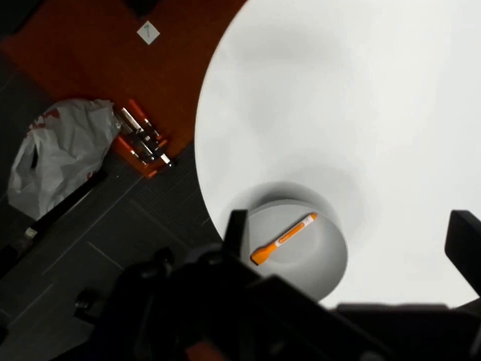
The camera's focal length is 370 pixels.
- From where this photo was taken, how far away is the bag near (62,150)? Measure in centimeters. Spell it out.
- one hundred centimetres
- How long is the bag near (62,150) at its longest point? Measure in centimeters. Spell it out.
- forty centimetres
